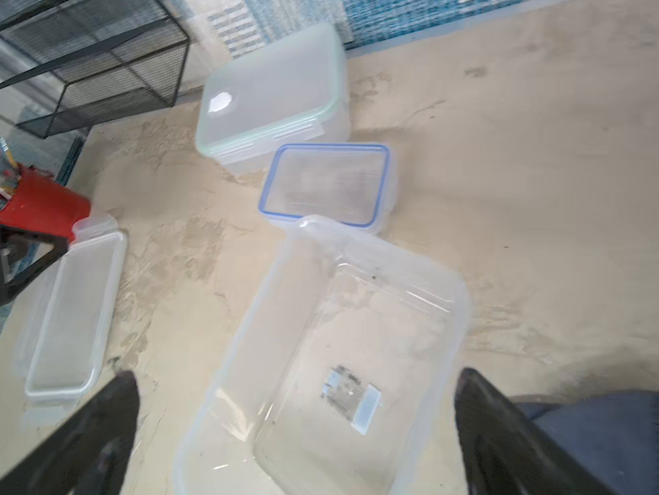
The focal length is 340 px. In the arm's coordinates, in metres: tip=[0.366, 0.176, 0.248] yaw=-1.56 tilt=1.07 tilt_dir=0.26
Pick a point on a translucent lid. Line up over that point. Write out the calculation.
Translucent lid: pixel (279, 87)
Spot straight below the gripper: (417, 414)
Gap right in the picture ≈ -0.095 m
Gap up in the picture ≈ 0.317 m
Picture right, in the arm's axes = (cos(yaw), sin(yaw)) = (cos(-1.56), sin(-1.56)) = (0.011, -1.000)
Picture up, in the arm's axes = (-sin(yaw), cos(yaw)) = (1.000, 0.011)
Move = gap right * picture right + gap up * picture up = -0.095 * (0.011, -1.000) + 0.317 * (1.000, 0.011) = (0.316, 0.098) m
Target = tip + move = (0.366, 0.176) + (0.316, 0.098) = (0.682, 0.274) m
Length of the move = sqrt(0.316^2 + 0.098^2) = 0.331 m
Lined up to begin with (within 0.02 m)? 0.331 >= 0.02, so no
